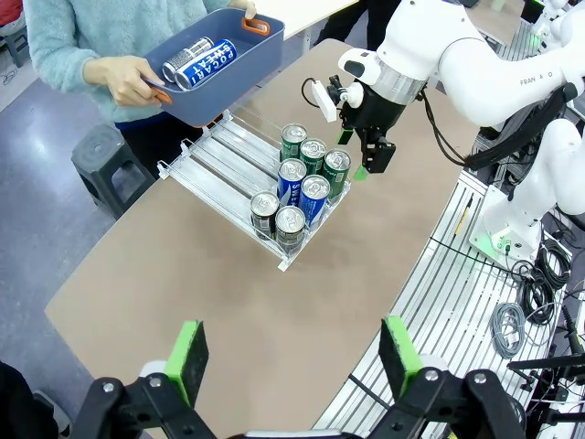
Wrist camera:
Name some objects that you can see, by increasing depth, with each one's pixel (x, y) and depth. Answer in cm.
- blue soda can: [315, 189], 58.2 cm
- blue soda can: [212, 60], 58.8 cm
- blue soda can: [292, 173], 59.5 cm
- green soda can: [337, 163], 61.0 cm
- green soda can: [313, 152], 61.9 cm
- green soda can: [293, 134], 63.7 cm
- gray plastic stool: [103, 151], 133.5 cm

